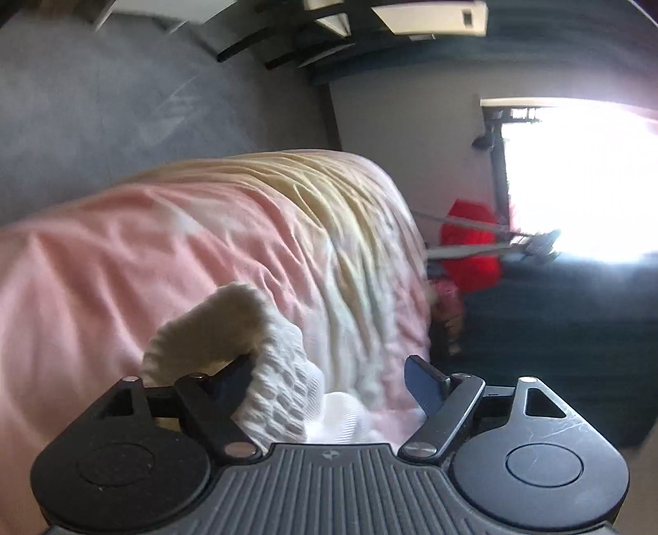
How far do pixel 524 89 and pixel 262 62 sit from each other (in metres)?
1.301

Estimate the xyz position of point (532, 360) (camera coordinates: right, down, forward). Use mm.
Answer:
(1200, 467, 1506)

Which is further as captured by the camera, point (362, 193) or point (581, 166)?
point (581, 166)

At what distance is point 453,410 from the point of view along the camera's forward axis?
0.075 m

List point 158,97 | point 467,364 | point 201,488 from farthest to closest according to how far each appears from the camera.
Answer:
point 467,364 → point 158,97 → point 201,488

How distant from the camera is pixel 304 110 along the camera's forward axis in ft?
4.630

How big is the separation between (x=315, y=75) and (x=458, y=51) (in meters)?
0.781

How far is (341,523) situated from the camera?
0.131ft

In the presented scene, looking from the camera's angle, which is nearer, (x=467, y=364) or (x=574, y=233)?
(x=574, y=233)

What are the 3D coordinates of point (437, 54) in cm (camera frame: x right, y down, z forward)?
(52.1, -112.4, 113.3)

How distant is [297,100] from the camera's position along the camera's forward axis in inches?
53.25

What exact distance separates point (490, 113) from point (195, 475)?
1.748 m

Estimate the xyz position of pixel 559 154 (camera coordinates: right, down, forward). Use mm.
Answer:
(1257, -707, 1239)

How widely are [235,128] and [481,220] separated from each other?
1.043m

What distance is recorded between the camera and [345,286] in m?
0.313

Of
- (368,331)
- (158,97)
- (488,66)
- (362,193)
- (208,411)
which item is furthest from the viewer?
(488,66)

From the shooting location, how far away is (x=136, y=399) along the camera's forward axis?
0.242 feet

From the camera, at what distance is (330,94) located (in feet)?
4.902

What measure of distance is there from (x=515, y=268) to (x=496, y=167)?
1.714ft

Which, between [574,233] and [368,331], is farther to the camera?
[574,233]

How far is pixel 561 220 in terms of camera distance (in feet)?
4.397

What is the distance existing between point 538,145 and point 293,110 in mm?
1332

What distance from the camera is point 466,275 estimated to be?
1.249 metres
